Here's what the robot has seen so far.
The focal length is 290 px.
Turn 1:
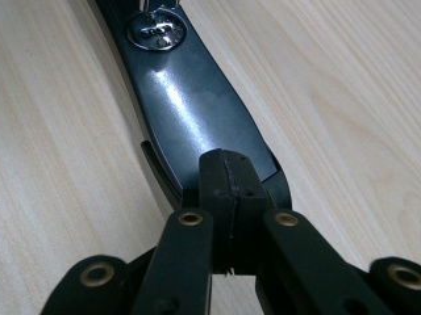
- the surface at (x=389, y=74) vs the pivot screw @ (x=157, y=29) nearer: The pivot screw @ (x=157, y=29).
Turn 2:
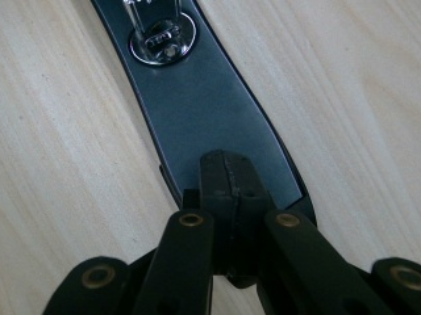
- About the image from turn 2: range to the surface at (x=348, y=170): 131 mm.
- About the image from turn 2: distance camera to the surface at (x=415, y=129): 133 mm.
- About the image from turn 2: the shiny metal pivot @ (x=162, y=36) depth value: 113 mm.
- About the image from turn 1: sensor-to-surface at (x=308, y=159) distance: 150 mm.
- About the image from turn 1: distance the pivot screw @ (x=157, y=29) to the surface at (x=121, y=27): 16 mm.
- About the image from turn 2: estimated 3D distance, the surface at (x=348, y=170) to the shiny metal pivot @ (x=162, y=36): 99 mm.
